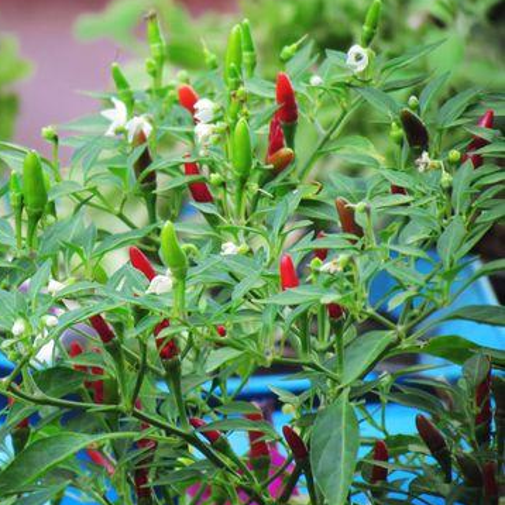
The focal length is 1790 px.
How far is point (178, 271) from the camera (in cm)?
62.4
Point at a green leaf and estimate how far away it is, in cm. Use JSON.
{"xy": [335, 453], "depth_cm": 62.3}
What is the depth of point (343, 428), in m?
0.629
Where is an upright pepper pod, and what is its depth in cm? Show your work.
Pixel: (233, 58)
Endpoints: (232, 90), (236, 24)
Apparent span = √((236 − 232)² + (90 − 24)²) = 66 px
Actual span ≈ 2.7 cm
Depth = focal length × actual span ÷ apparent span = 1790 × 2.7 ÷ 66 = 73.2 cm
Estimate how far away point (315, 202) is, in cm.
72.2
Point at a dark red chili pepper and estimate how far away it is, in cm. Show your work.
Pixel: (435, 443)
Endpoints: (418, 415), (450, 473)
Apparent span = √((450 − 418)² + (473 − 415)²) = 66 px
Actual span ≈ 2.5 cm
Depth = focal length × actual span ÷ apparent span = 1790 × 2.5 ÷ 66 = 67.8 cm
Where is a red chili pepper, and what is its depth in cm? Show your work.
Pixel: (480, 140)
Endpoints: (471, 164), (491, 109)
Apparent span = √((491 − 471)² + (164 − 109)²) = 59 px
Actual span ≈ 2.4 cm
Depth = focal length × actual span ÷ apparent span = 1790 × 2.4 ÷ 59 = 72.8 cm
